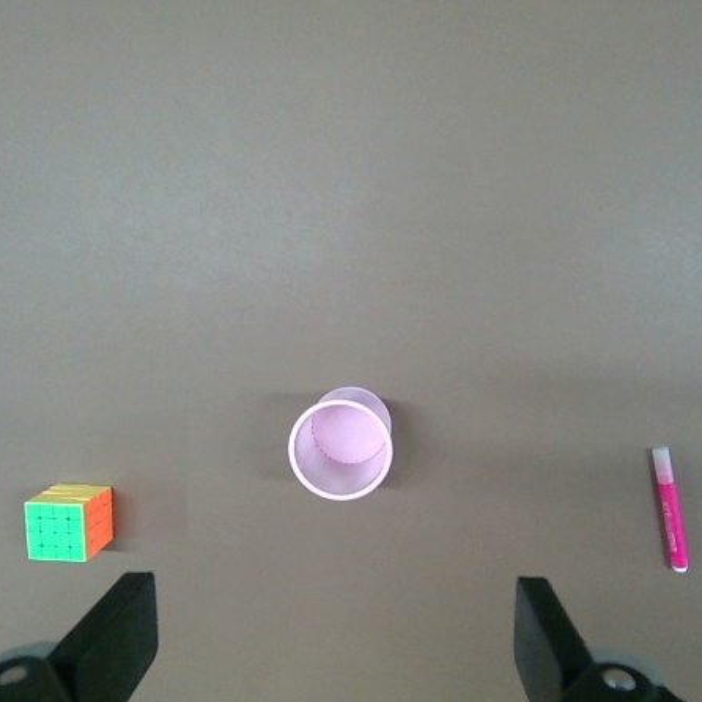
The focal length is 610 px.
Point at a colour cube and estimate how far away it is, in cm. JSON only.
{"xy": [71, 528], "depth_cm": 59.4}
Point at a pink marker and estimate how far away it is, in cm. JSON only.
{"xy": [661, 455], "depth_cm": 60.3}
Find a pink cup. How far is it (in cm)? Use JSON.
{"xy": [340, 439], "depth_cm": 60.2}
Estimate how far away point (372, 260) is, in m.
0.597
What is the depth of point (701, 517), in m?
0.613
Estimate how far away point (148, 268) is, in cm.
61.1
